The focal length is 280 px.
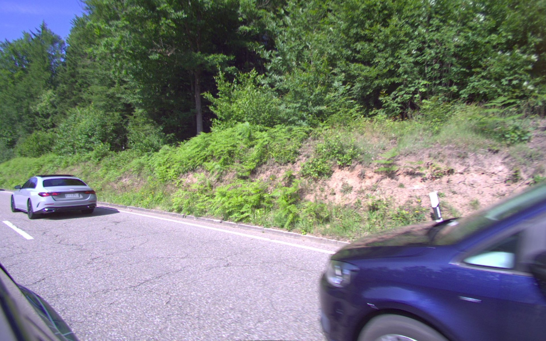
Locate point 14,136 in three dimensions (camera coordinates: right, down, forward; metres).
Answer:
(-46.49, -5.92, 51.99)

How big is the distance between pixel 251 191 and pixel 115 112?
26.4 metres

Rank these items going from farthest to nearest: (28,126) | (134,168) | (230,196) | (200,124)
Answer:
(28,126) > (200,124) > (134,168) > (230,196)

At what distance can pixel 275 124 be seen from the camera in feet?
40.3

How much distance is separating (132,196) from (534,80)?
15.3 meters

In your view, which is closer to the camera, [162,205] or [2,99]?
[162,205]

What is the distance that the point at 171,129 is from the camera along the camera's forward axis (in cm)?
2237

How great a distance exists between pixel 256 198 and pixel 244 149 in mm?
3860

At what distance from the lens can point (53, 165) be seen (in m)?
26.6

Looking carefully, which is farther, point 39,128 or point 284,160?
point 39,128

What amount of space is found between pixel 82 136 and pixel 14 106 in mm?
32893

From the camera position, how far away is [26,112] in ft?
155

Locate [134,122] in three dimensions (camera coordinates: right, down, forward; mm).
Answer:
(-13125, -4520, 27735)

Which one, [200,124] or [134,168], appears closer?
[134,168]

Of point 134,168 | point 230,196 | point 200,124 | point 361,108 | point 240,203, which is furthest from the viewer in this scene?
point 200,124

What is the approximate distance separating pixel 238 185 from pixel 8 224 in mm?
7321

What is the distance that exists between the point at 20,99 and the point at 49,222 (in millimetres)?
55493

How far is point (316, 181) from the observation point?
772 centimetres

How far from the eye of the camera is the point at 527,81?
7.94 m

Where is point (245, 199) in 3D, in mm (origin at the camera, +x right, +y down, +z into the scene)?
(-730, 903, 8846)

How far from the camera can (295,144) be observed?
9.42 m

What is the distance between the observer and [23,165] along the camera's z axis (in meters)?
31.5

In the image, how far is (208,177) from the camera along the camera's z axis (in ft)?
36.6
